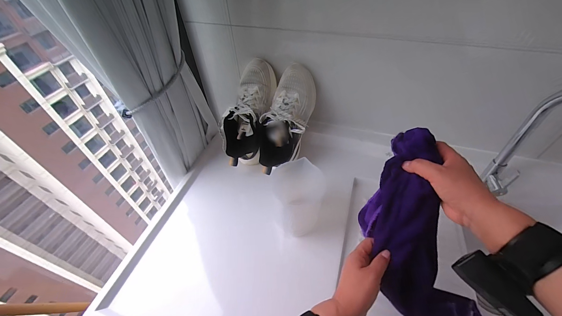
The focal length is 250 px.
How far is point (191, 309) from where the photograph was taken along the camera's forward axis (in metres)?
0.637

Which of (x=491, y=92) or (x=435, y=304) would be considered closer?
(x=435, y=304)

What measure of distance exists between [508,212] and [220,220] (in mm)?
635

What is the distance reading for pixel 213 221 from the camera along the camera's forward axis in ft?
2.329

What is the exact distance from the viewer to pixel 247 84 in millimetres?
663

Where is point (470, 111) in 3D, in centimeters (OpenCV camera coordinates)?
(49.7, -12.0, 64.6)

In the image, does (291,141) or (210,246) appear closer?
(291,141)

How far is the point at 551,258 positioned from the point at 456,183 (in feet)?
0.328

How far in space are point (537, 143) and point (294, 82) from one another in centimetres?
61.1

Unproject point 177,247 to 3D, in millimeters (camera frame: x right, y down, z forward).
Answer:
(-262, 227, 627)

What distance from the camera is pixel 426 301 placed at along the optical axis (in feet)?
1.330

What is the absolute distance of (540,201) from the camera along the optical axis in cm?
61.2

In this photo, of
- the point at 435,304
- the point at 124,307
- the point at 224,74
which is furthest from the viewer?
the point at 224,74

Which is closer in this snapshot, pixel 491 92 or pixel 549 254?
pixel 549 254

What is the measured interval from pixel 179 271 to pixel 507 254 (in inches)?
25.40

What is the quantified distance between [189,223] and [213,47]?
53.5 cm

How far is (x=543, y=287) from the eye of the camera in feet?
0.772

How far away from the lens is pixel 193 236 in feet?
2.210

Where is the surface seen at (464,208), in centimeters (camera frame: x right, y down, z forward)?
(21.2, 5.8, 28.5)

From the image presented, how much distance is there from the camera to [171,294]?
1.974 feet

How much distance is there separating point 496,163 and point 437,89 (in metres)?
0.259

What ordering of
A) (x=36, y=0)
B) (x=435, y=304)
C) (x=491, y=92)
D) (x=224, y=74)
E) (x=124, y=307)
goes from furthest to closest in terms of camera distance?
(x=224, y=74), (x=491, y=92), (x=124, y=307), (x=435, y=304), (x=36, y=0)

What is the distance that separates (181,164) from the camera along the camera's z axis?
2.171 feet
